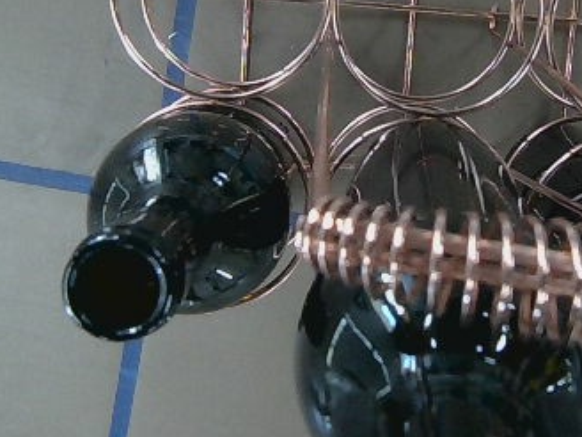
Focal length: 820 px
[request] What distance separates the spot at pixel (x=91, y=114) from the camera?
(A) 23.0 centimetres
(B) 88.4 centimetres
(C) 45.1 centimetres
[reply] C
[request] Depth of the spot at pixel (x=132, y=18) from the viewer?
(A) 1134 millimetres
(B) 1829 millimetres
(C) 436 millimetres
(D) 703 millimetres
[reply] C
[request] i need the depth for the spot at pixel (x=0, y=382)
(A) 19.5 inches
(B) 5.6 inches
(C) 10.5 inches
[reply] A
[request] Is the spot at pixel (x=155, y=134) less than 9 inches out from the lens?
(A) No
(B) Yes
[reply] A
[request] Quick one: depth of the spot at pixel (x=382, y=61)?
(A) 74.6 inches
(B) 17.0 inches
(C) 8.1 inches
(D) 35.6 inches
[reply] B
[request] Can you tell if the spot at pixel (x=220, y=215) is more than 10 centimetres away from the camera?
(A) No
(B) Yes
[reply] B
